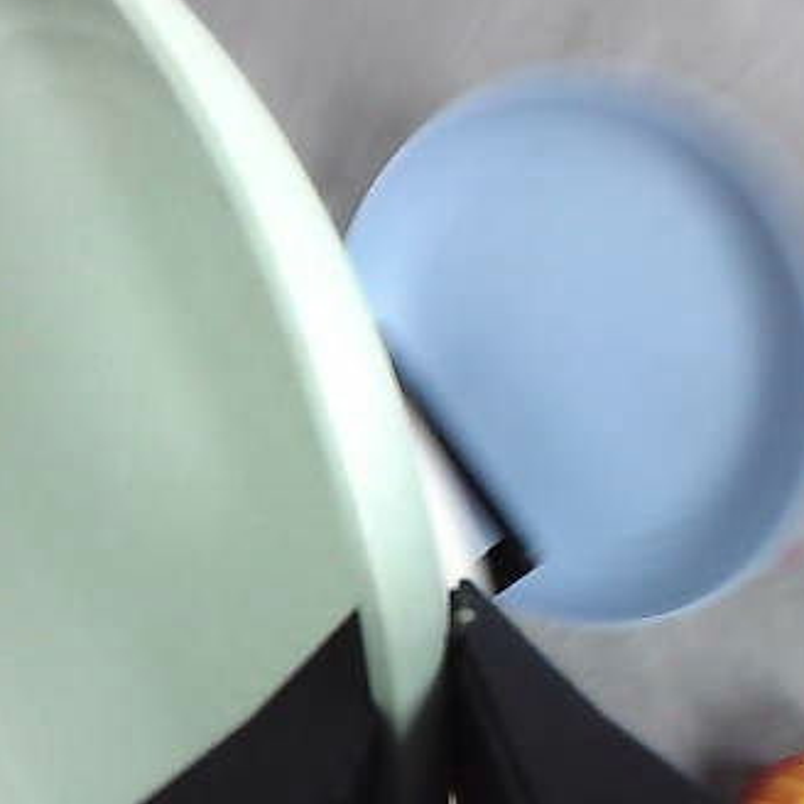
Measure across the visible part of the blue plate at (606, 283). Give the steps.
Physical size ≈ 18.8 cm
Edges: (513, 78), (739, 576)
Size in the image = sqrt((739 - 513)^2 + (576 - 78)^2) = 547 px
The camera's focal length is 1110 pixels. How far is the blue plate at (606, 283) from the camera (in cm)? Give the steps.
Depth = focal length * physical size / size in the image = 1110 * 18.8 / 547 = 38.1 cm
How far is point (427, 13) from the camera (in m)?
0.580
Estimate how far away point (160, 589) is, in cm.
17.8
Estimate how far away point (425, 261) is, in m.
0.430
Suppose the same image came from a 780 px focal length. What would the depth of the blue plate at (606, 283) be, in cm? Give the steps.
Depth = focal length * physical size / size in the image = 780 * 18.8 / 547 = 26.8 cm
